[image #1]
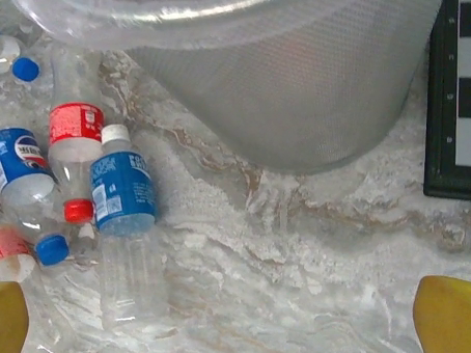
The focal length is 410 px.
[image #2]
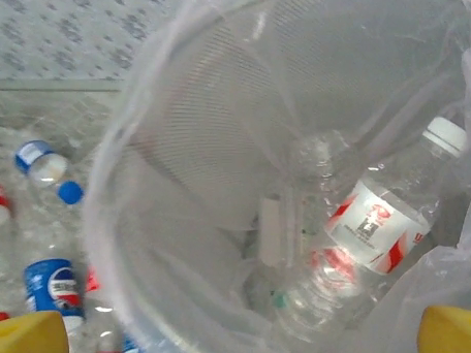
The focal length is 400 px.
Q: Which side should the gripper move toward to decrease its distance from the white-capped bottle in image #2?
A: right
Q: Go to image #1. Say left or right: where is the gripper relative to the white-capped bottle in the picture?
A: right
